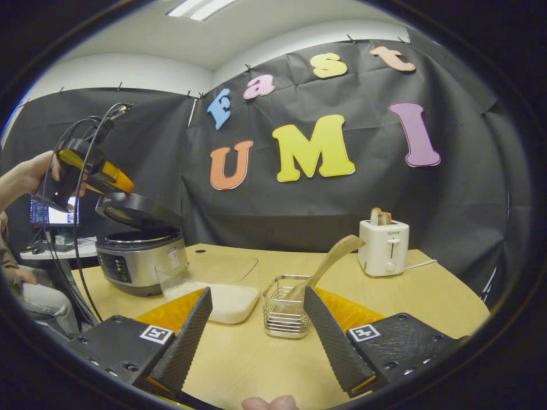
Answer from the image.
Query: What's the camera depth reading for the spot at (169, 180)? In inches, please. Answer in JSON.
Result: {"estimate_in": 48.0}
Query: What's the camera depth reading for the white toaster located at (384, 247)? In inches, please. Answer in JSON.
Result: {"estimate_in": 17.1}
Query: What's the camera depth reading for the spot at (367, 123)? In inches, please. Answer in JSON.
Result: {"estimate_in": 24.8}
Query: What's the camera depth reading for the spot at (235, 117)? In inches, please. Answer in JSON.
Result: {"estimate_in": 42.4}
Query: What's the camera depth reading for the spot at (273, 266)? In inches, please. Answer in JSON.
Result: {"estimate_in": 25.4}
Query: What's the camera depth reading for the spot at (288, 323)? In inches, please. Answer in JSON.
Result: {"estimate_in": 9.1}
